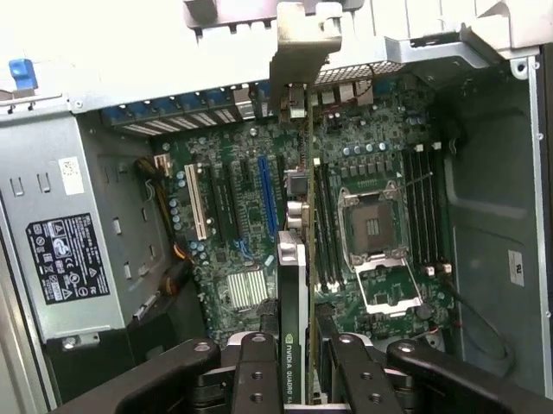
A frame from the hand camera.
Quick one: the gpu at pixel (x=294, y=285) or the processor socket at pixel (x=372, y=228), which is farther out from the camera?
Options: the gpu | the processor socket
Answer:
the processor socket
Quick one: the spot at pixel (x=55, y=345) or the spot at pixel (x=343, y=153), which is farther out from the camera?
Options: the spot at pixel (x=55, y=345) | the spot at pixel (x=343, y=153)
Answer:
the spot at pixel (x=343, y=153)
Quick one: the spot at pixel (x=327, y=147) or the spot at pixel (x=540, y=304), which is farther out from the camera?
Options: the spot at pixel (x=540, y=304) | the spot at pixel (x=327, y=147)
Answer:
the spot at pixel (x=327, y=147)
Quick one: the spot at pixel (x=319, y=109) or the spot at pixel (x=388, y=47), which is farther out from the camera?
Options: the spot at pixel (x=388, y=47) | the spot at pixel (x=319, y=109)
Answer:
the spot at pixel (x=319, y=109)
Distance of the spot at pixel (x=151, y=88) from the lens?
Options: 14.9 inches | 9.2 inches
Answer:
9.2 inches
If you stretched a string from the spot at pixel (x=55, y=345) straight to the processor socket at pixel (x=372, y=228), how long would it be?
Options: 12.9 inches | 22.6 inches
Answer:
12.9 inches
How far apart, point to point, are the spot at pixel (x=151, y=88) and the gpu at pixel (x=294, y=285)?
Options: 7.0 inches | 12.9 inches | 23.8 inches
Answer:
7.0 inches
